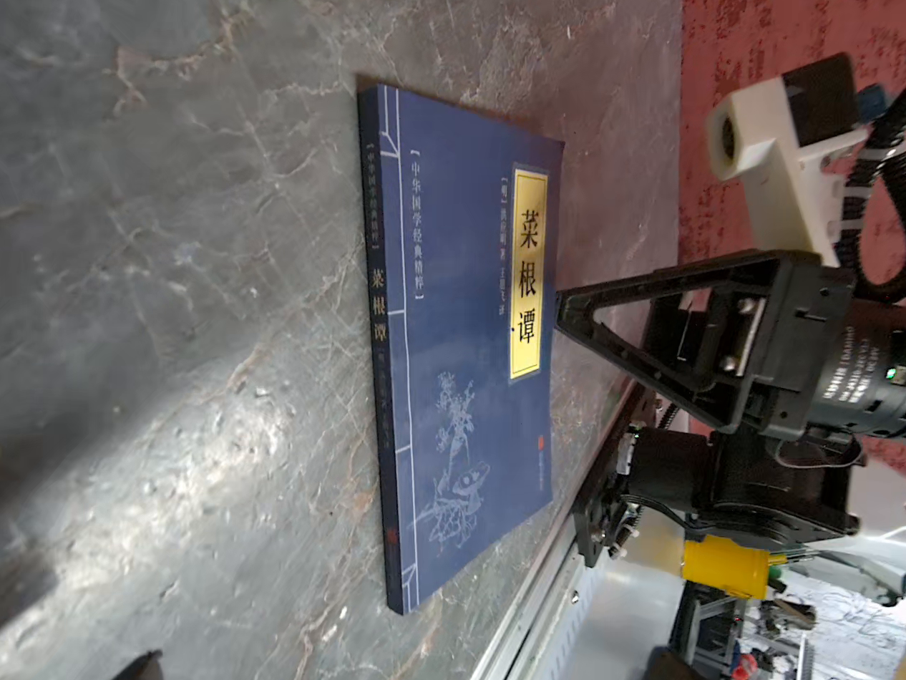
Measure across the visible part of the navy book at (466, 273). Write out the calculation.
Actual size: about 18.5 cm
Edges: (459, 108), (480, 551)
Size in pixels = sqrt((480 - 459)^2 + (551 - 108)^2) = 443 px
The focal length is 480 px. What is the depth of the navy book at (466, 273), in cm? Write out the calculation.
Depth = focal length * actual size / size in pixels = 480 * 18.5 / 443 = 20.0 cm
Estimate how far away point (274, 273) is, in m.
0.145
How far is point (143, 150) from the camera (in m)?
0.113
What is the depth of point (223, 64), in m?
0.125
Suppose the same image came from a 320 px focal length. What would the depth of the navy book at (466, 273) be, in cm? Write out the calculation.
Depth = focal length * actual size / size in pixels = 320 * 18.5 / 443 = 13.4 cm
